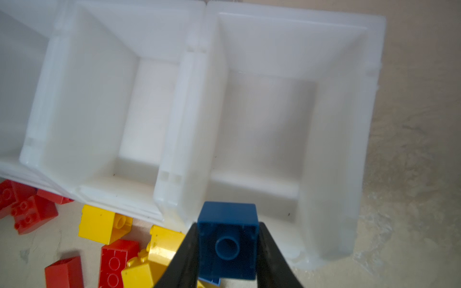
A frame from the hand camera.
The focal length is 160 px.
I need the yellow lego near <103, 226> at the small blue brick near <228, 223>. Do I move it left or right in the picture?
Answer: right
Quick check: is the yellow lego near <103, 226> more than 60 millimetres wide?
Answer: nope
Is the small blue brick near <228, 223> supposed to come closer to the camera or go farther from the camera to get to the red lego near <63, 273>?
Answer: farther
Camera-relative depth: does the yellow lego near <103, 226> move closer or farther to get to the small blue brick near <228, 223>?
Answer: closer
For a robot that picked up the red lego near <63, 273>, which way would it carry it to reach the small blue brick near <228, 223>, left or right in the frame?
Answer: right
Image question: is the yellow lego near <103, 226> up or down from the red lego near <63, 273>?
Answer: up
In the wrist camera image, which vertical direction is the red lego near <63, 273> from the small blue brick near <228, 223>? Reply with down or up.
Answer: down
